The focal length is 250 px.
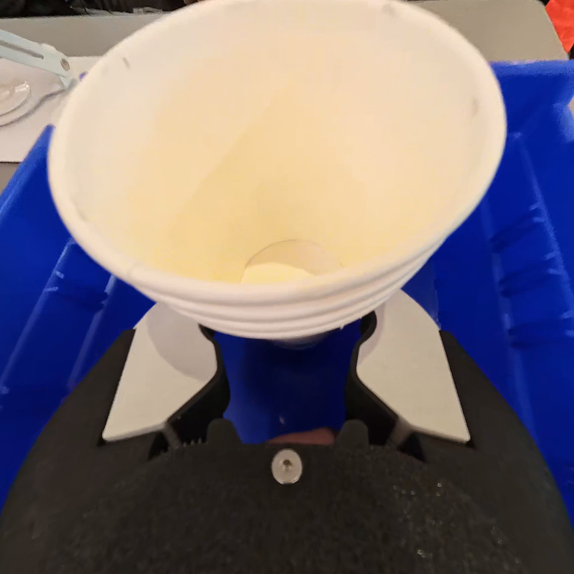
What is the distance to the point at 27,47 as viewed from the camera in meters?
0.241

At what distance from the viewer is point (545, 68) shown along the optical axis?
0.096 meters

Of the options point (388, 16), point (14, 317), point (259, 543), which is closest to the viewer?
point (259, 543)

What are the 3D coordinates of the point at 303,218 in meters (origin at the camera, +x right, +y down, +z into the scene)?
(0.007, -0.031, 0.116)

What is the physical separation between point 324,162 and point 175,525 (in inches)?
4.19

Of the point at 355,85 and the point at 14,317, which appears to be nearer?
the point at 355,85

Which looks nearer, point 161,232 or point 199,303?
point 199,303

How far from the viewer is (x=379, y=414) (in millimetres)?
65

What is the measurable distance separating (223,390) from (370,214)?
0.076m

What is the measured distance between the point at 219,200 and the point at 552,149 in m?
0.133

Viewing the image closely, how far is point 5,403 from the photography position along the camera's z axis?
9.6cm

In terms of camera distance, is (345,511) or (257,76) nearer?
(345,511)

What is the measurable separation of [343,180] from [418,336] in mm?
62

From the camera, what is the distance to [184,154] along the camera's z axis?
0.083 meters

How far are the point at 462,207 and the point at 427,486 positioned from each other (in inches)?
1.97

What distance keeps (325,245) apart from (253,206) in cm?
3.9

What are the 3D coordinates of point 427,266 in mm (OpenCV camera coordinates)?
(98, -15, 177)

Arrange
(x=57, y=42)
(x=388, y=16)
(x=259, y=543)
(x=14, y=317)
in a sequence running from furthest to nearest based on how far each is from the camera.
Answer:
1. (x=57, y=42)
2. (x=14, y=317)
3. (x=388, y=16)
4. (x=259, y=543)

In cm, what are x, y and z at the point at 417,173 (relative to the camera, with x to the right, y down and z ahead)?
(3.5, -3.1, 6.8)

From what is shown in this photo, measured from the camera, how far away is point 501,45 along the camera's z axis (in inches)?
10.38

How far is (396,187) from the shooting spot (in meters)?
0.077

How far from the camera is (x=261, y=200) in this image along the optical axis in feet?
0.353

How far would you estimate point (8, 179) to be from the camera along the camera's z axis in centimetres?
25.0
